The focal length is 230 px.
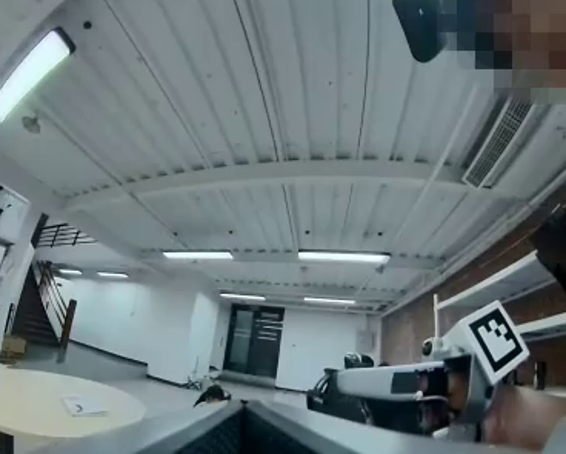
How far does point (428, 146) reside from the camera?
196.2cm

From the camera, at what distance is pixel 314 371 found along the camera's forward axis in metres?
5.277

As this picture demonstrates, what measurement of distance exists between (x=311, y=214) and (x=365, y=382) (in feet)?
9.603

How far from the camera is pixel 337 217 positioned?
307.3 cm

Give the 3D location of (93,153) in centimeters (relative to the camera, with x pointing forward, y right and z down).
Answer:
(211.8, -203.0, -94.9)

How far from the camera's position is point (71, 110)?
1.629 m

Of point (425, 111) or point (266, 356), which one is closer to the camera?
point (425, 111)

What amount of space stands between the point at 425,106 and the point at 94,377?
569.5 centimetres

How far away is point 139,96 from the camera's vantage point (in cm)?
165.2

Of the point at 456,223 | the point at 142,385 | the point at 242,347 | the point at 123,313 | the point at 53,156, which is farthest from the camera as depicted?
the point at 242,347

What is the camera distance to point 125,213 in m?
3.258

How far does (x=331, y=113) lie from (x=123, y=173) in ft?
7.691

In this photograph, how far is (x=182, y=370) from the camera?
4.056m

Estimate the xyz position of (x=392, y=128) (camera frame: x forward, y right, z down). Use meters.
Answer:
(1.878, 0.895, -0.825)

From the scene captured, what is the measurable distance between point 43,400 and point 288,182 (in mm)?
2349

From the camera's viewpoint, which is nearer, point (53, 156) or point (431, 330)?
point (53, 156)

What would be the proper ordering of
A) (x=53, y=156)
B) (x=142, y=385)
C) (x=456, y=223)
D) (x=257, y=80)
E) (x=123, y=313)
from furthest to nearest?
(x=123, y=313)
(x=142, y=385)
(x=456, y=223)
(x=53, y=156)
(x=257, y=80)

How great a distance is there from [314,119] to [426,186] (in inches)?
44.92

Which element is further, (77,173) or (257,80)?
(77,173)

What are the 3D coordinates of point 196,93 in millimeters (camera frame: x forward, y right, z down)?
(1701, -629, -1075)

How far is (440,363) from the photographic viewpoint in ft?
0.589

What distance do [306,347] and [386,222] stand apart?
412.0 cm

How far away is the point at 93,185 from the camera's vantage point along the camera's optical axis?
8.598 feet
